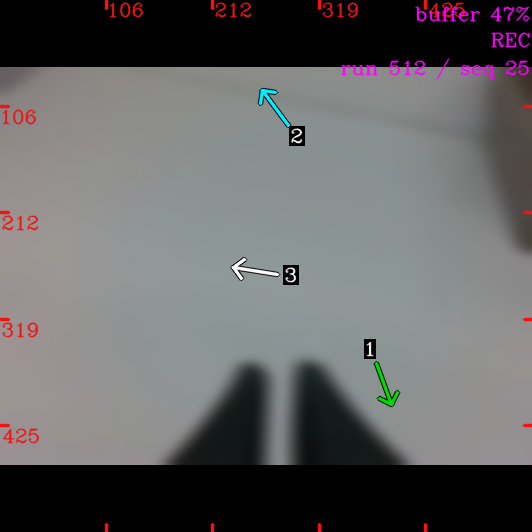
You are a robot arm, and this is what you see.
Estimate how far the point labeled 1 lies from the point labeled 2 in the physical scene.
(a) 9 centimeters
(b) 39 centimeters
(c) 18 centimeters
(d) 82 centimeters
b
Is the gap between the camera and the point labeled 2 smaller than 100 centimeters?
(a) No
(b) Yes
b
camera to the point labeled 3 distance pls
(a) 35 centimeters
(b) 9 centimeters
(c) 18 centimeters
a
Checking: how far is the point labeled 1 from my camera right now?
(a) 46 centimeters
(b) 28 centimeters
b
